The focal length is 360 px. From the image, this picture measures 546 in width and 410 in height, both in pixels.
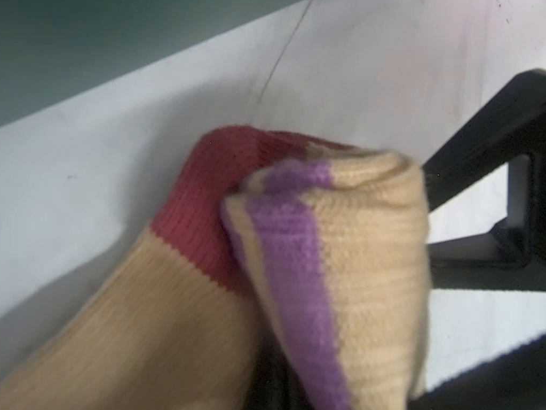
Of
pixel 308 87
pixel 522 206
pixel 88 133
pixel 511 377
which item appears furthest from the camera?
pixel 308 87

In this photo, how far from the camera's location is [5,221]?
0.252 ft

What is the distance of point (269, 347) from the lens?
3.53 inches

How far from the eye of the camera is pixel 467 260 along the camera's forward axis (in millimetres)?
115

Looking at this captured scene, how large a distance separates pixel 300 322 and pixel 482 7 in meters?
0.276

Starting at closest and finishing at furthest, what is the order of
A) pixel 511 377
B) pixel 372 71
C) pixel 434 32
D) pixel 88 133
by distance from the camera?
1. pixel 511 377
2. pixel 88 133
3. pixel 372 71
4. pixel 434 32

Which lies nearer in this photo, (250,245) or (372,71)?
(250,245)

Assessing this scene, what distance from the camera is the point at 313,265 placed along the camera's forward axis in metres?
0.062

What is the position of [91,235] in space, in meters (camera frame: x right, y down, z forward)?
(-0.041, 0.006, 0.085)

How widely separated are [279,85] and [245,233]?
0.067 meters

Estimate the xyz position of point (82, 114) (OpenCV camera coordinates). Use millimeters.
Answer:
(-46, -21, 86)

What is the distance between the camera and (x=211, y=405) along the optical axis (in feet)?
0.281

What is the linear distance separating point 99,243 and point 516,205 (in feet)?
0.390

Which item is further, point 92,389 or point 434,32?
point 434,32

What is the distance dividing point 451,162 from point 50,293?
0.102 metres

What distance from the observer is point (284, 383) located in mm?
81

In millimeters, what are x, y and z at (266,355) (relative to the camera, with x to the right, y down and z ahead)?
(-1, 32, 88)

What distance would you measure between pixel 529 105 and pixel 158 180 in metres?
0.102

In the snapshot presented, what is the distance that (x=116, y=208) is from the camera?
0.089m

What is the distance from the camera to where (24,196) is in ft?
0.259

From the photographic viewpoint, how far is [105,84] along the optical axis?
0.295ft

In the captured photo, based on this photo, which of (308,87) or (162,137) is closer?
(162,137)
